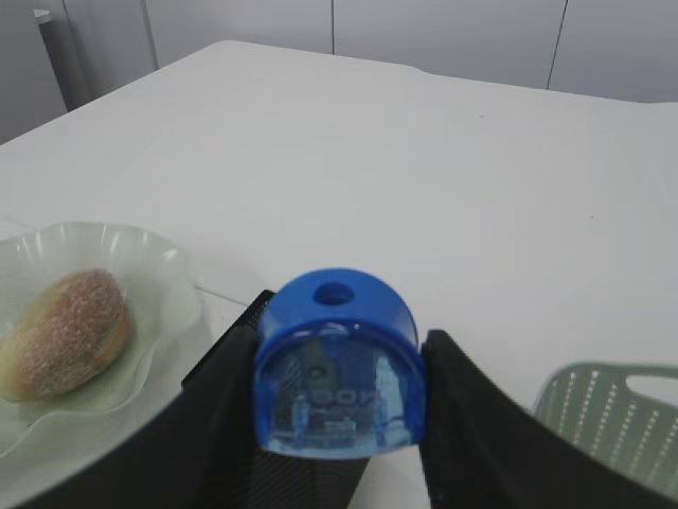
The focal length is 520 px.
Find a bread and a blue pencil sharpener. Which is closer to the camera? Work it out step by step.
Bread: pixel (71, 333), depth ≈ 34.8 cm
Blue pencil sharpener: pixel (340, 373), depth ≈ 9.9 cm
Depths: 9.9 < 34.8
Answer: blue pencil sharpener
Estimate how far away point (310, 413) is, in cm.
10.0
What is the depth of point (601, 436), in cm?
29.0
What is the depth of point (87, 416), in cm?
35.3
